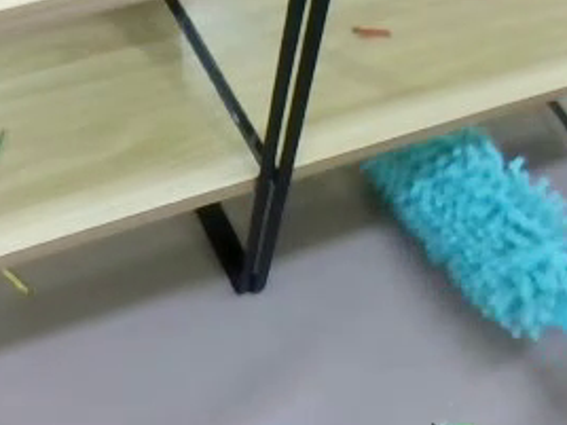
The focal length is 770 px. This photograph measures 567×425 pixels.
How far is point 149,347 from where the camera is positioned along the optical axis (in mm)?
585

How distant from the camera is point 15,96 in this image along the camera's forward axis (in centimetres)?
50.3

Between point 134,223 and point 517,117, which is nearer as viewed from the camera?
point 134,223

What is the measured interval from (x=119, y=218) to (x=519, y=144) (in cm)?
45.7

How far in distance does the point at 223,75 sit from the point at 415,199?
0.190 metres

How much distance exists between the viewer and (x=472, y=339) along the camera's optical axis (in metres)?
0.631

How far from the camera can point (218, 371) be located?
0.583m

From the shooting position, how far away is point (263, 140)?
509 millimetres

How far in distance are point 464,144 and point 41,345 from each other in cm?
37.1

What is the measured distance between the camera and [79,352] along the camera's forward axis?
573mm

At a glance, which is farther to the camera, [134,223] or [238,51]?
[238,51]

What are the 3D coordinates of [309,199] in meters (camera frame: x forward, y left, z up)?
(0.683, -0.024, 0.011)

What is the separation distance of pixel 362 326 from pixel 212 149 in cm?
21.3

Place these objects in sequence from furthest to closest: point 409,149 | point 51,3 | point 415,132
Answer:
point 409,149, point 415,132, point 51,3

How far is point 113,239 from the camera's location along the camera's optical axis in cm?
63.2

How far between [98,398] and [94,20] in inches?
11.33

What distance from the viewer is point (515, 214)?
1.833 feet

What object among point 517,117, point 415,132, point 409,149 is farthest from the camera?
point 517,117

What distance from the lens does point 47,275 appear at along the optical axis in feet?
1.983

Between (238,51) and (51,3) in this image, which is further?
(238,51)

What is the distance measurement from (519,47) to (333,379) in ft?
1.001

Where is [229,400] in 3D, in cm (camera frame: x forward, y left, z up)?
(57.1, 3.9, -14.3)

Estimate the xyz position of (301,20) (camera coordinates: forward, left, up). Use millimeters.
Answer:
(377, -10, 96)
